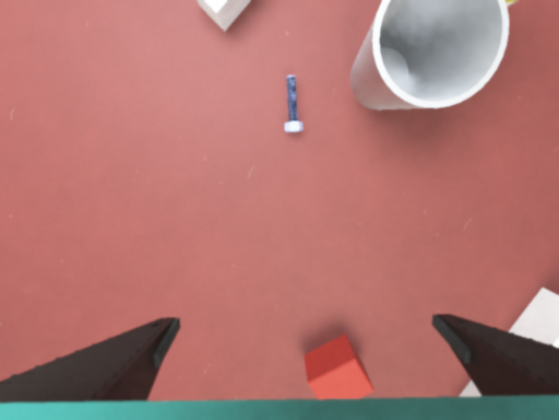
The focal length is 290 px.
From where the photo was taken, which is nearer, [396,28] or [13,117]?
[396,28]

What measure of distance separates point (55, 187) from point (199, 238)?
130 mm

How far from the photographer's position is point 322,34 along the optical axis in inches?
9.04

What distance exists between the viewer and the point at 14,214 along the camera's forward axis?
0.835 ft

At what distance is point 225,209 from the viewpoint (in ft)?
0.842

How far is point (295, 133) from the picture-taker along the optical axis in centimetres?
24.5

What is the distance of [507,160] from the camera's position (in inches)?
9.91

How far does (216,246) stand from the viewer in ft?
0.864

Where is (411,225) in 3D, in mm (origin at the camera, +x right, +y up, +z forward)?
(119, -14, 262)

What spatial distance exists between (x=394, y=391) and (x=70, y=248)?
1.125 ft

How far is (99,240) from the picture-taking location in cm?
26.0

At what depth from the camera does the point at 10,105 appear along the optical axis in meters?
0.237

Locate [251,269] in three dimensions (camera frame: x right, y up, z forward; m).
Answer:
(-0.026, -0.055, 0.268)

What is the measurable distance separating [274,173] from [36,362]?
29.7cm

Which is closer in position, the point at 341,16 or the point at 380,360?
the point at 341,16

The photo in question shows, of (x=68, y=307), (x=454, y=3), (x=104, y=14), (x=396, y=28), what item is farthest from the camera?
(x=68, y=307)

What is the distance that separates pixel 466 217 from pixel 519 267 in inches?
2.91
